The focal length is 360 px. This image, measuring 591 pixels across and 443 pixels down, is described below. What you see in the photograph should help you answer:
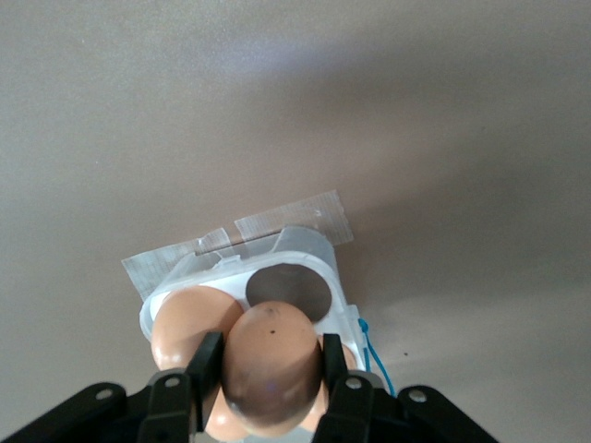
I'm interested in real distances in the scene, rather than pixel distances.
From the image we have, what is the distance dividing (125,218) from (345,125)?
0.420ft

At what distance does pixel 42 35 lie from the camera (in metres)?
0.159

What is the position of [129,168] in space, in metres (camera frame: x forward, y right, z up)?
(0.183, -0.087, 0.028)

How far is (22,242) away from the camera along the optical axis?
0.675ft

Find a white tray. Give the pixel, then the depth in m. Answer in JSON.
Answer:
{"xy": [309, 251], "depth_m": 0.168}

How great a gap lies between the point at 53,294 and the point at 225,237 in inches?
4.76

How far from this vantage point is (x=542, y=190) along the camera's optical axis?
0.572 feet

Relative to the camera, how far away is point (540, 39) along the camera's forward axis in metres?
0.148

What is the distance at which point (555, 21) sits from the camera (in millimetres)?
145

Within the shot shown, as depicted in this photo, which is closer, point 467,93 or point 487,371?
point 467,93

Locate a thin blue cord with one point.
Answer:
(375, 355)

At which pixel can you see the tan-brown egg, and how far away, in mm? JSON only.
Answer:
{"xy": [271, 365], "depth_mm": 135}

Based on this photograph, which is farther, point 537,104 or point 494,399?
point 494,399

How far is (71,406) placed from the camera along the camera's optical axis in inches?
4.07

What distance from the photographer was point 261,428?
13.2 cm

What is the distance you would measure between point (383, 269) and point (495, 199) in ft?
0.219

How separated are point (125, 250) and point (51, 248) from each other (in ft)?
0.148

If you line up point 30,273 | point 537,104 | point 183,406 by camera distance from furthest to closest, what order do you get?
point 30,273, point 537,104, point 183,406

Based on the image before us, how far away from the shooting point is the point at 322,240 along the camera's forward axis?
18.8 centimetres

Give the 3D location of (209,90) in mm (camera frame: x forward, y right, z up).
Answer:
(165, -41, 61)
